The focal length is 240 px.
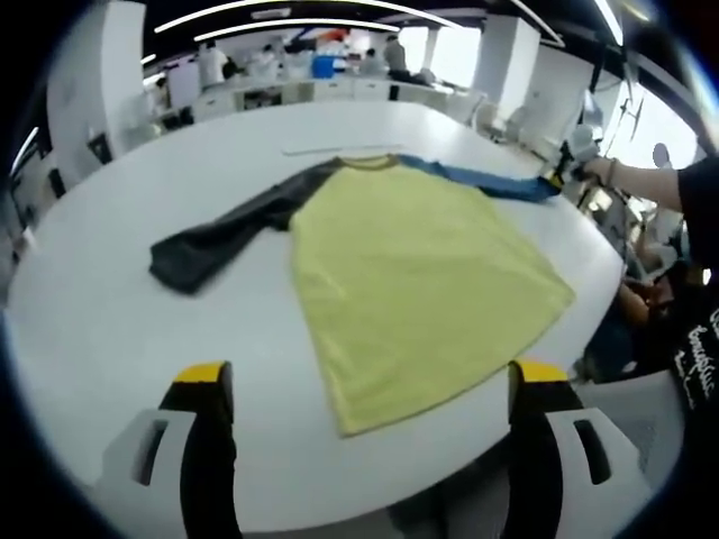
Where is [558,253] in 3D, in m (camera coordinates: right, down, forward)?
(0.347, -0.019, 0.332)

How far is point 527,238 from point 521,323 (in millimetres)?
185

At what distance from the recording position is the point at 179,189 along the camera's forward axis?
0.355 meters

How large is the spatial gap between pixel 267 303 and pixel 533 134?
497.1cm

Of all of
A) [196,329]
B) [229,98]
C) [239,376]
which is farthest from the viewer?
[229,98]

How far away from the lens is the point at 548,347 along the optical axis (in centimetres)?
21.2

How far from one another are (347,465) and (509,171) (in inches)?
28.32

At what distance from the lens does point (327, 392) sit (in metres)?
0.175

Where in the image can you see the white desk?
[102,326]

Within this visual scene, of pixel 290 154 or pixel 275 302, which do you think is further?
pixel 290 154

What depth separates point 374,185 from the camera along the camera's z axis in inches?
14.83

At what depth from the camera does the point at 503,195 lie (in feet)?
1.421

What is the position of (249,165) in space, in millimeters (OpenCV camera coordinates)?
(-243, -201, 417)

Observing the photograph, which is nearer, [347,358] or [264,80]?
[347,358]

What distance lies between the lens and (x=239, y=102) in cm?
183.4

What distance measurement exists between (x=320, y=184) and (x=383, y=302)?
0.232m

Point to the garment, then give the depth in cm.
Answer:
(416, 286), 25.3 cm

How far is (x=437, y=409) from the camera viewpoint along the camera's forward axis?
17.1cm

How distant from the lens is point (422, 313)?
0.232 m
